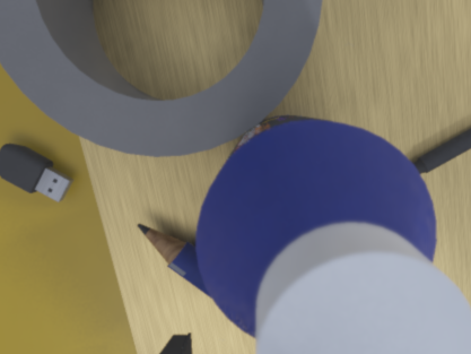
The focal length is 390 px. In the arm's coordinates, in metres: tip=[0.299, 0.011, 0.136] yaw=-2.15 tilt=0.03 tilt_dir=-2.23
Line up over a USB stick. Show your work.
USB stick: pixel (31, 171)
Where the gripper would land: (287, 304)
Gap right in the image: about -0.119 m
Gap up in the image: about 0.075 m
Image right, in the arm's axes = (cos(yaw), sin(yaw)) = (cos(-2.15), sin(-2.15)) = (-0.547, -0.837)
Image up, in the arm's axes = (-sin(yaw), cos(yaw)) = (0.837, -0.547)
Move = gap right * image right + gap up * image up = -0.119 * (-0.547, -0.837) + 0.075 * (0.837, -0.547) = (0.128, 0.059) m
Target = tip + move = (0.299, 0.011) + (0.128, 0.059) = (0.427, 0.070) m
Length of the move = sqrt(0.128^2 + 0.059^2) = 0.141 m
Lined up before the move (within 0.02 m)? 0.141 >= 0.02, so no
